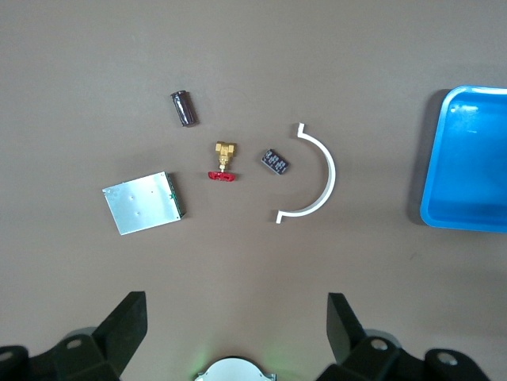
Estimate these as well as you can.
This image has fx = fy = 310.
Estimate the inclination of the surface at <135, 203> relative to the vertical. about 90°
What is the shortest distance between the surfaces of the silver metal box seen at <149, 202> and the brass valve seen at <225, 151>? about 9.4 centimetres
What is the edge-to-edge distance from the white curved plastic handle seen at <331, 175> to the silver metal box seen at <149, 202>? about 18.4 centimetres
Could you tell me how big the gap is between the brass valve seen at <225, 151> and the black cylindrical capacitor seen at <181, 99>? about 5.4 centimetres
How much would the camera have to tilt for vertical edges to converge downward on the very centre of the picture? about 13°
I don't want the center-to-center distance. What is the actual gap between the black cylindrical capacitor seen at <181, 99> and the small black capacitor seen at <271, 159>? about 13.9 centimetres
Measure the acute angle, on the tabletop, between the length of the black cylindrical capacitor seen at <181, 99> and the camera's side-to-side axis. about 71°
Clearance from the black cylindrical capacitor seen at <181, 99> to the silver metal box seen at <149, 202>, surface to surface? about 9.3 centimetres
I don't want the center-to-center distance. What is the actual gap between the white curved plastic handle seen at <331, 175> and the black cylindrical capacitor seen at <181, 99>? about 18.8 centimetres
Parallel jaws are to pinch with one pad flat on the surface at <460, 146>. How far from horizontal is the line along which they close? about 90°
